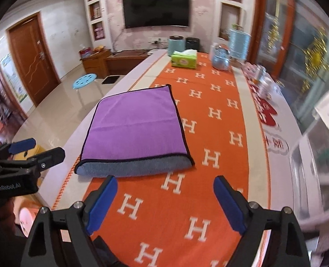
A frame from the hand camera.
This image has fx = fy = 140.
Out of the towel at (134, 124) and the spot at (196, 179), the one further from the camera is the towel at (134, 124).
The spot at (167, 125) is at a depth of 0.396 m.
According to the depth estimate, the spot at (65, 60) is 2.426 m from the camera.
